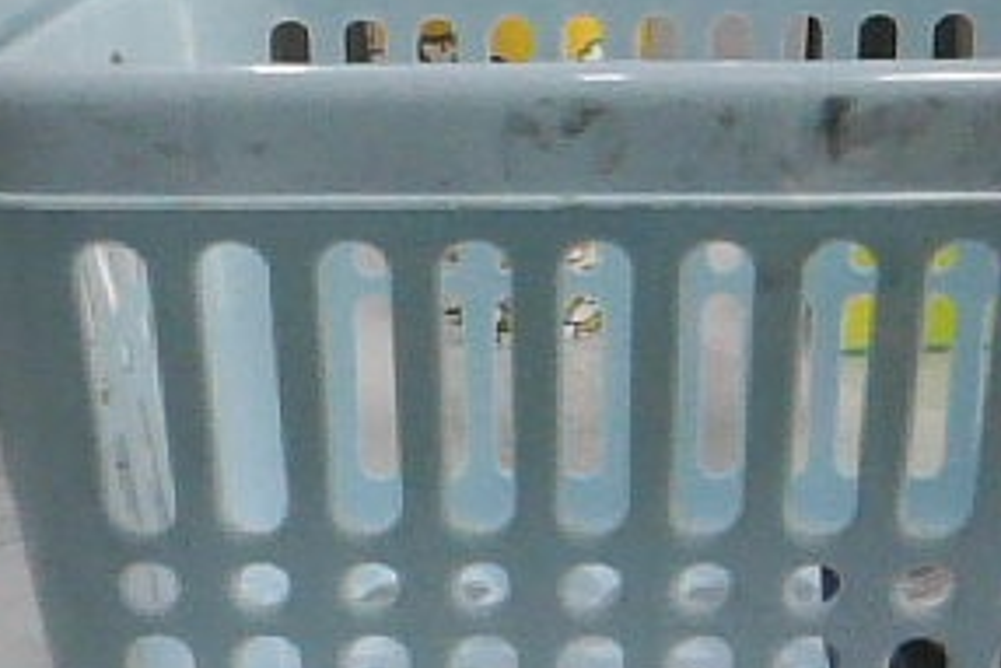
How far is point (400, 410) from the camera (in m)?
0.282
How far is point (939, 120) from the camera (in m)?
0.239
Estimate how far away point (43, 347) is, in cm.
28.0
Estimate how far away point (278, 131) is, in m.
0.241
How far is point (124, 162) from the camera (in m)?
0.242
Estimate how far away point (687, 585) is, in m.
0.296
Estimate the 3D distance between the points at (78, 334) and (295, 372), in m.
0.035
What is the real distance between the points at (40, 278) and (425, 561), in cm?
7.8
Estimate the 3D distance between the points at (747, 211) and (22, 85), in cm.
10.7
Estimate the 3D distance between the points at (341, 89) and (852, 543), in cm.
11.6
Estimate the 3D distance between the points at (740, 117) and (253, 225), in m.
0.078
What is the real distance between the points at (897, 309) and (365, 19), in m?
0.222
